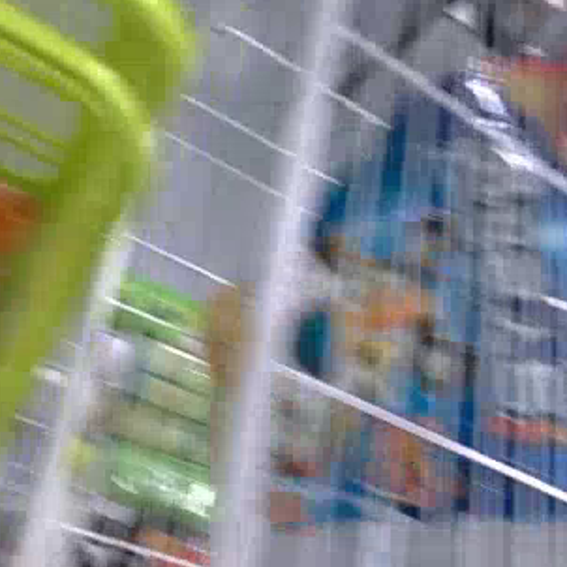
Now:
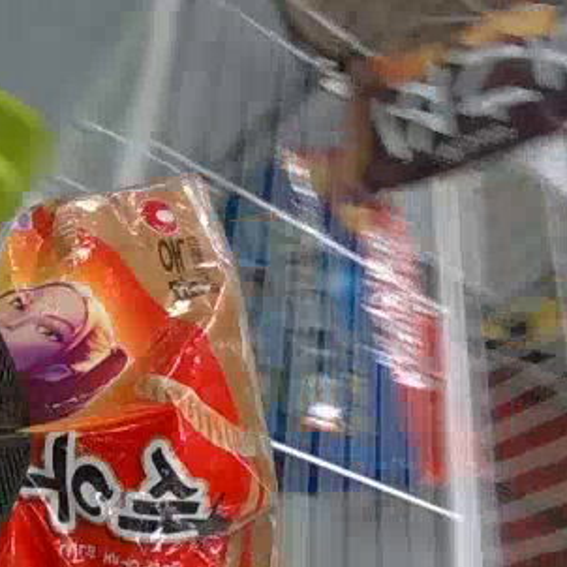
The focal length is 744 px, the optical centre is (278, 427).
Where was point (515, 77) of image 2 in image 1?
out of view
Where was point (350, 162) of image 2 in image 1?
out of view
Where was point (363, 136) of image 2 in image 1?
out of view
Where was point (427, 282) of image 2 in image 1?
out of view
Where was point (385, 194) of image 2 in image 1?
out of view
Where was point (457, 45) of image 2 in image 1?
out of view
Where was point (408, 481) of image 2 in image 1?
out of view
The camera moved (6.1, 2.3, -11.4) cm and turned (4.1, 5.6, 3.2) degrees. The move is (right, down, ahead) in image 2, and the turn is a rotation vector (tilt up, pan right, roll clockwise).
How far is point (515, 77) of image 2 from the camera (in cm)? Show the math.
In image 1: out of view, so can't triangulate
Estimated depth ≈ 46.5 cm
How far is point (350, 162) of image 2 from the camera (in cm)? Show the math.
In image 1: out of view, so can't triangulate
Estimated depth ≈ 53.7 cm
